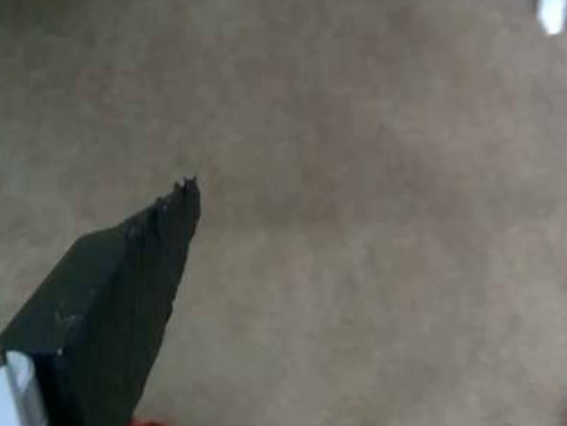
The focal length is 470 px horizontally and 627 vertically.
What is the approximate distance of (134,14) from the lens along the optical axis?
0.46m

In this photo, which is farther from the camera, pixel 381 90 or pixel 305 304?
pixel 381 90

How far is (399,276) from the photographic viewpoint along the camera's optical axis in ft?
1.45

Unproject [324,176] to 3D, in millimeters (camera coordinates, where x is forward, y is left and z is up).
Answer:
(457, -42, 27)

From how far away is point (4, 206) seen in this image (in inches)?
15.36

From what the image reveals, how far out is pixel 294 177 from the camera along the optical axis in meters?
0.45

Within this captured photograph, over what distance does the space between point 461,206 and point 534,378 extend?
152 millimetres

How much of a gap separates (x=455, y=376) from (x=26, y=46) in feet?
1.44

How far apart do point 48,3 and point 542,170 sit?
553 mm

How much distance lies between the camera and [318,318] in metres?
0.41

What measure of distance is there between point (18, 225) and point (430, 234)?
35.9 centimetres

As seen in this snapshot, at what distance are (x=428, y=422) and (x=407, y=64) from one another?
30.9 centimetres

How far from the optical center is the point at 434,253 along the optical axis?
0.46 metres

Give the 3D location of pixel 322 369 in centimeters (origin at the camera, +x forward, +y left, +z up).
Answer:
(39.2, -3.3, -9.8)

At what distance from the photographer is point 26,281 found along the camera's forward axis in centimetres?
37.2

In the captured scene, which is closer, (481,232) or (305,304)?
(305,304)

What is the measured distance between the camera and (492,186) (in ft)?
1.70

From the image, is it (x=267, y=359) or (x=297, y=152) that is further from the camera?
(x=297, y=152)

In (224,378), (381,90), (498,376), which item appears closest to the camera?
(224,378)

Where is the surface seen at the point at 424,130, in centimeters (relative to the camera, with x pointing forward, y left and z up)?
(51.6, -16.1, 7.1)

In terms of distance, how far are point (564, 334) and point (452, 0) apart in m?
0.36

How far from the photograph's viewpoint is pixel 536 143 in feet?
1.86

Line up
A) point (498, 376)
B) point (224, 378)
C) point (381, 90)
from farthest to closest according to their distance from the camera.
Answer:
point (381, 90) > point (498, 376) > point (224, 378)
